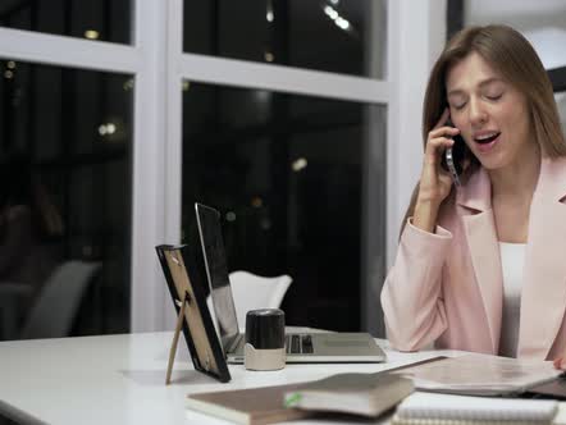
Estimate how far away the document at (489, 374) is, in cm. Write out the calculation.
Edge pixels: (398, 372), (561, 372)
Real size ≈ 25.9 cm
Size in the image = 561 − 398 = 163 px
Focal length ≈ 770 px
Depth = focal length × real size / size in the image = 770 × 25.9 / 163 = 122.3 cm
